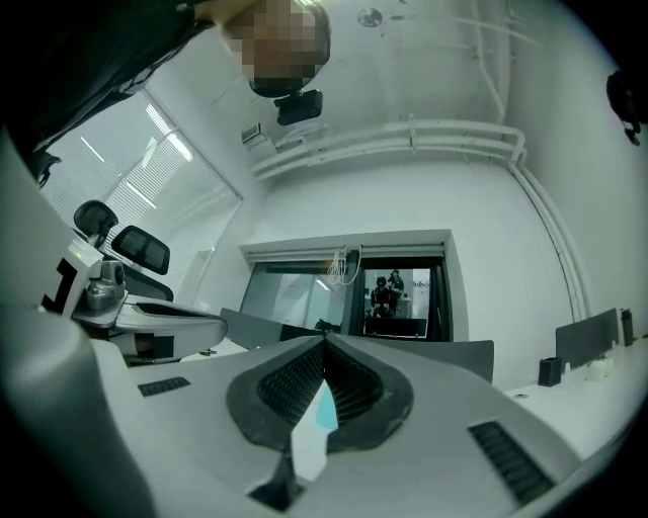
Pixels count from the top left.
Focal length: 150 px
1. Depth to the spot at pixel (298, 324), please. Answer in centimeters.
180.7
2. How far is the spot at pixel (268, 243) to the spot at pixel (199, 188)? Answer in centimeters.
102.2
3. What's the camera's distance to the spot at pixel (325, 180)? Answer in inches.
69.7
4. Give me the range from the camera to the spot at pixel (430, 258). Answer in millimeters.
1166
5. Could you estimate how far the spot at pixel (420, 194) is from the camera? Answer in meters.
1.165
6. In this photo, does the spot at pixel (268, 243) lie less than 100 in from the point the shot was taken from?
yes
